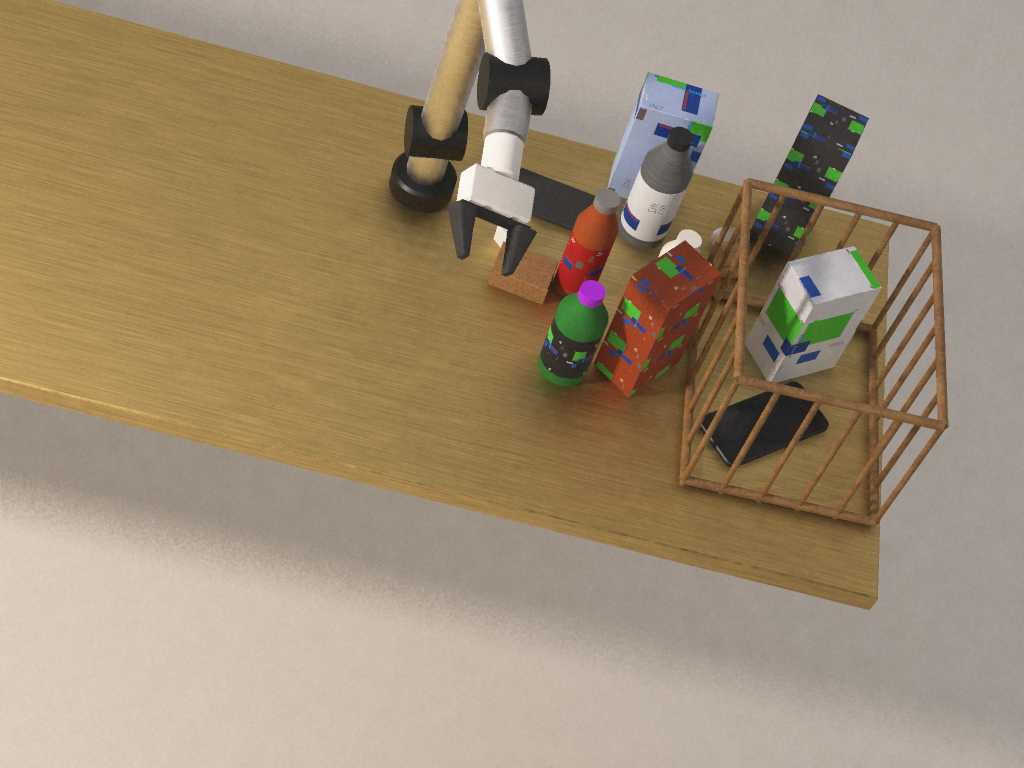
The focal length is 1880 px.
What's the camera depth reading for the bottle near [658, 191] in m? Its depth is about 2.34 meters.
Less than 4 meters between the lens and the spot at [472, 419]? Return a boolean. true
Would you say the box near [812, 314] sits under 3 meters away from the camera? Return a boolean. true
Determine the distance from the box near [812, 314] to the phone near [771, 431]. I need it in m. I get 0.16 meters.
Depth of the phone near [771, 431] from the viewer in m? Roughly 2.28 meters from the viewpoint.
